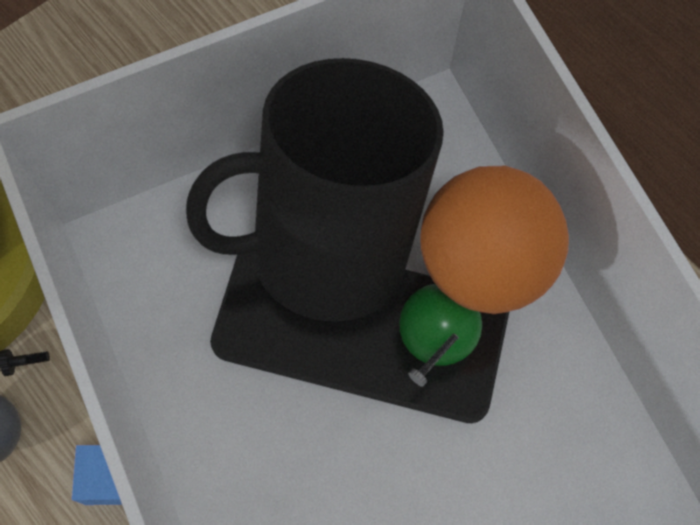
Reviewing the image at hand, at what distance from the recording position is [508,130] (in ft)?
1.72

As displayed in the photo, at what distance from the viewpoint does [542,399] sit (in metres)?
0.50

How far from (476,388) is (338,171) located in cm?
14.1

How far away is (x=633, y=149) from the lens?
4.279 feet

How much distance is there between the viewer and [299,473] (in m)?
0.49

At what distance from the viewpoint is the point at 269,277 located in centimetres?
48.6

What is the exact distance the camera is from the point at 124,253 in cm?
52.8

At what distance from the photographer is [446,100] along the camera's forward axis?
0.56m

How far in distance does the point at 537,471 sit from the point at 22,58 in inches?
15.46

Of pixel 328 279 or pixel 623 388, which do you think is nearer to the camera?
pixel 328 279

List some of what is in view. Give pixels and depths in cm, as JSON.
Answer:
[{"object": "mug", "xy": [319, 220], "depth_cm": 42.5}]

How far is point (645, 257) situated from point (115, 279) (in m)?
0.28

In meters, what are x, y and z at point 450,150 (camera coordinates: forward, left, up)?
(0.554, -0.060, 0.067)

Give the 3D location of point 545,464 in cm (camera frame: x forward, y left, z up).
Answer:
(49.1, -10.4, -10.7)

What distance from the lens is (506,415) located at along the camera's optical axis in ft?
1.64

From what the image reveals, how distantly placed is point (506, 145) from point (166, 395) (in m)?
0.24

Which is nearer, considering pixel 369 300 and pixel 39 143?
pixel 39 143

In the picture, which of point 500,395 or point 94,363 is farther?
point 500,395
